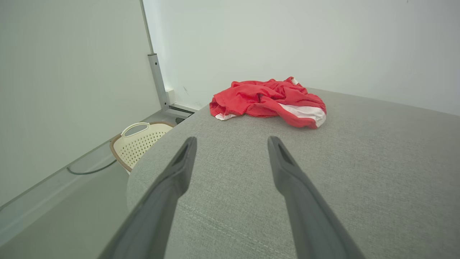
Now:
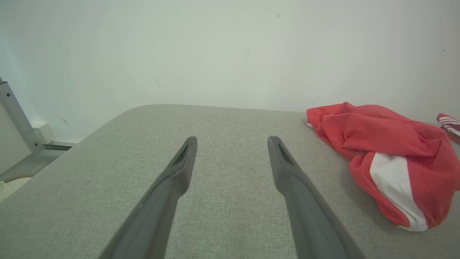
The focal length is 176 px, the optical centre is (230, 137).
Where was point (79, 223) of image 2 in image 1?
[235, 146]
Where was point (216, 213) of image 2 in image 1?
[340, 162]
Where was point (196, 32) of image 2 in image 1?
[316, 15]
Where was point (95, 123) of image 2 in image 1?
[207, 93]
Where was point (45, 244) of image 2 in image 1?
[215, 152]
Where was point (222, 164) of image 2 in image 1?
[341, 131]
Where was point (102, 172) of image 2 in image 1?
[243, 120]
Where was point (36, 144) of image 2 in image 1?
[165, 103]
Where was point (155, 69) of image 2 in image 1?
[267, 50]
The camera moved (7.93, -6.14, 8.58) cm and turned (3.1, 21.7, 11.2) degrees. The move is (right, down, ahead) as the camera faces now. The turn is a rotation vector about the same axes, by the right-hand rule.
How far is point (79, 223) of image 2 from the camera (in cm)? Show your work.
Same point in image 1: (235, 146)
Lens distortion: too large to triangulate
Depth by eye ~ 19.8 cm
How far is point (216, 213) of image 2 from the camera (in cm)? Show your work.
Same point in image 1: (340, 162)
Lens distortion: small
With the camera's turn undone = (340, 162) rotated by (-3.1, -21.7, -11.2) degrees = (266, 155)
Disparity in y = 155 - 213 = -58 px
Pixels from centre = 155 - 137 = 18 px
Depth = (focal length * move down - pixels from centre * move ahead) / disparity = (176 * (-6.14) - 18 * 8.58) / (-58) = (-1080.64 - 154.44) / (-58) = -1235.08 / (-58) = 21.3 cm
